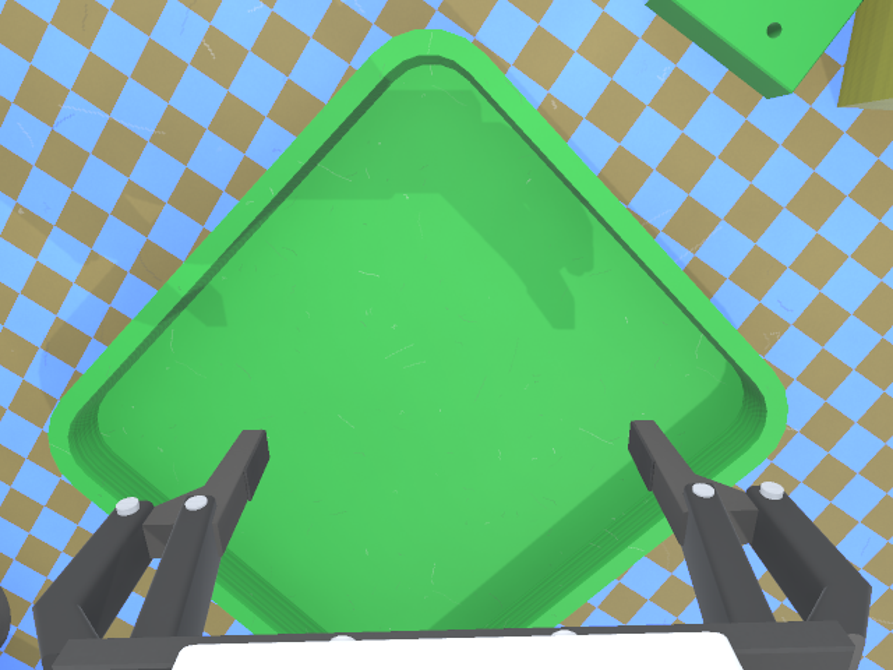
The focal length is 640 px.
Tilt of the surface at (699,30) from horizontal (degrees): 89 degrees
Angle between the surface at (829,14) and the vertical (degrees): 90 degrees
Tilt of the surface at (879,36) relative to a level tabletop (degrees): 90 degrees
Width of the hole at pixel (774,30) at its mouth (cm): 0.4 cm
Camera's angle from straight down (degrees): 15 degrees
